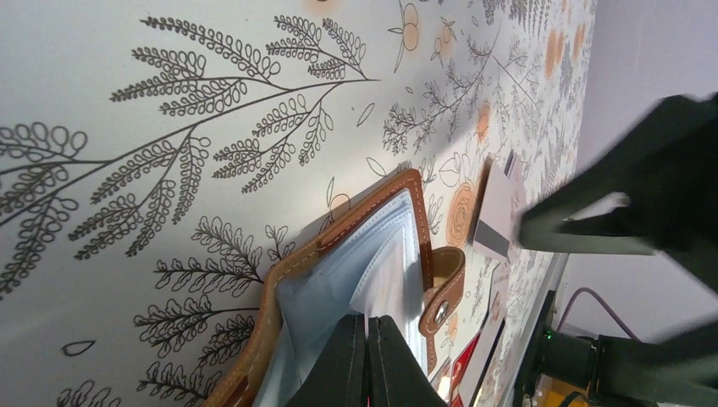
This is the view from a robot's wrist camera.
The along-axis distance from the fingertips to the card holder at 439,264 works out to 5.5 centimeters.
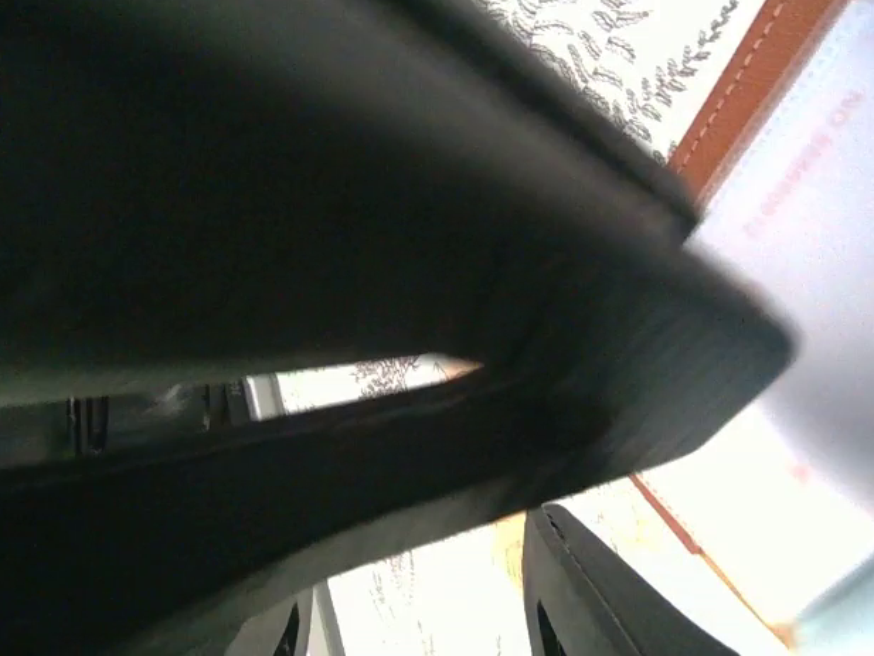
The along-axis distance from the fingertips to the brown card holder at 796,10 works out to 6.1 centimeters.
